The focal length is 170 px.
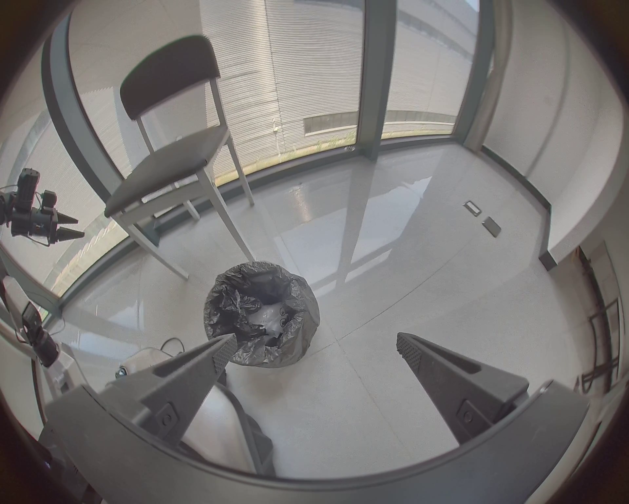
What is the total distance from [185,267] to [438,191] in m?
1.446

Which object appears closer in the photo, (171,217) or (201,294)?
(201,294)

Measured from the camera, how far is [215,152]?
1.118ft

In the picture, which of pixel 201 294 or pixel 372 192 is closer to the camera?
pixel 201 294

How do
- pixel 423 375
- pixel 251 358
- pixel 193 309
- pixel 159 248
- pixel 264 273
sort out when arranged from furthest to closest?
1. pixel 159 248
2. pixel 193 309
3. pixel 264 273
4. pixel 251 358
5. pixel 423 375

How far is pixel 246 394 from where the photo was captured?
41.0 centimetres

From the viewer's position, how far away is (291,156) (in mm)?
970

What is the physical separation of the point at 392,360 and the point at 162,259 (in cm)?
88.6

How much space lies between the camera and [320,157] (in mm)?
986

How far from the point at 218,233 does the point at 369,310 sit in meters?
0.752

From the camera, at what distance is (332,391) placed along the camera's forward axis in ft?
1.369

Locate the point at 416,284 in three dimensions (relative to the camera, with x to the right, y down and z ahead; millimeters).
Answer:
(388, 121, 569)

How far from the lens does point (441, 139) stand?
1253 millimetres

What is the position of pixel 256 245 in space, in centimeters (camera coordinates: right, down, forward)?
(-25.2, -3.0, 71.3)

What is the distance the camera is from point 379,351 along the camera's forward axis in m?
0.472

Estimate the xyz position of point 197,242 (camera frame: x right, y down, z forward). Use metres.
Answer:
(-0.582, -0.049, 0.740)

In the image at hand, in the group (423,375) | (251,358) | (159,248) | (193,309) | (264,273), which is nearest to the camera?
(423,375)

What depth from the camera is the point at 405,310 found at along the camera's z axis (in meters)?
0.527

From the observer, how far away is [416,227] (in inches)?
28.16

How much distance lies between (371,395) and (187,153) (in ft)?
2.795

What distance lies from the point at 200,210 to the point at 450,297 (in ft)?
4.184

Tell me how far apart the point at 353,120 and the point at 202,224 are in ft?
3.693

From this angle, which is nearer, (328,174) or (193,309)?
(193,309)
